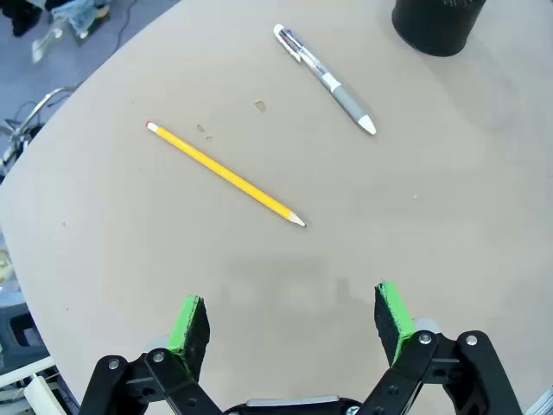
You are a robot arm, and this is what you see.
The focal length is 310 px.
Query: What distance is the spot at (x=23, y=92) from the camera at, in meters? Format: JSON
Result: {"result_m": 1.56}
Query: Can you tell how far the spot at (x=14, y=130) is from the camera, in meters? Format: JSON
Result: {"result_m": 1.23}
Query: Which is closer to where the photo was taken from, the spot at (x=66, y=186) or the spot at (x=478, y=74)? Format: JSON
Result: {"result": "spot at (x=478, y=74)"}
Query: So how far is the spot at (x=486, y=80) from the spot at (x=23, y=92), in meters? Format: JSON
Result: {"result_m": 2.47}
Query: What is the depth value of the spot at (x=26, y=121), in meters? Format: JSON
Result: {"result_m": 1.24}
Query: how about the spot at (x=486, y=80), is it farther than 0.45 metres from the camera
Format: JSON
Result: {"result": false}
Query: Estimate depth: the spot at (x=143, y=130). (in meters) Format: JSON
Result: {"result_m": 0.29}
